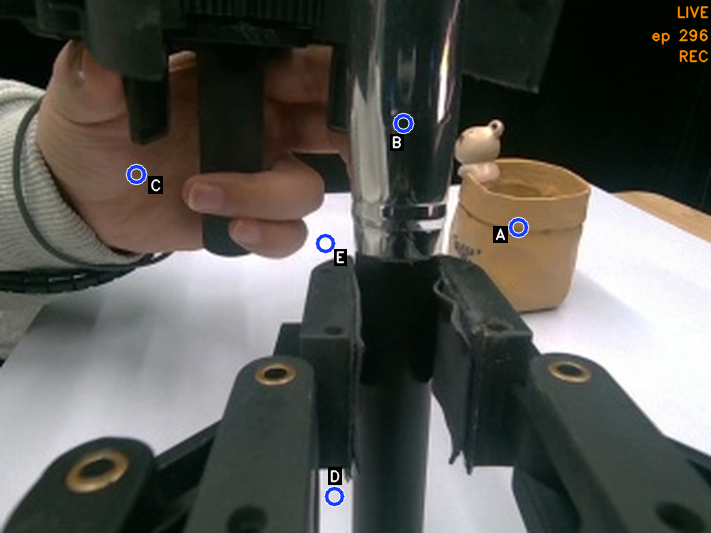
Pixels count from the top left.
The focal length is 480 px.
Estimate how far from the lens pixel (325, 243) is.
Somewhere near 38.8 centimeters.

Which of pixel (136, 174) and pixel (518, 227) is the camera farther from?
I'd go with pixel (518, 227).

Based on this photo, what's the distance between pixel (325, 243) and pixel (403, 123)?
31.7 centimeters

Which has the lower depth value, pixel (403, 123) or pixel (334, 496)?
Pixel (403, 123) is nearer the lens.

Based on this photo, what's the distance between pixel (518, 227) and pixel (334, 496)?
Roughly 16.9 centimeters in a straight line.

